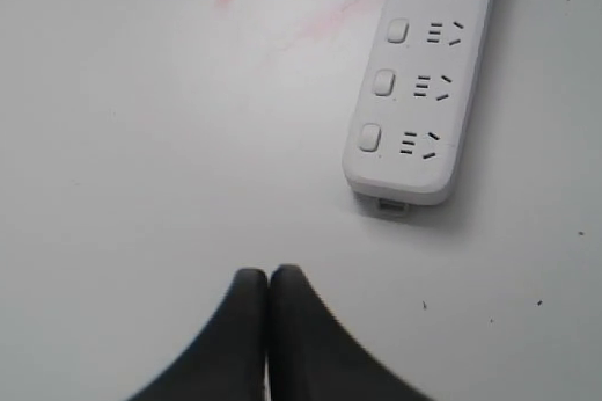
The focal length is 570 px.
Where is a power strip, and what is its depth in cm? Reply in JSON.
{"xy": [408, 126], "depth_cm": 37.2}
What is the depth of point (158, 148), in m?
0.473
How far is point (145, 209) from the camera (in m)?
0.455
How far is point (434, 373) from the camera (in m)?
0.340
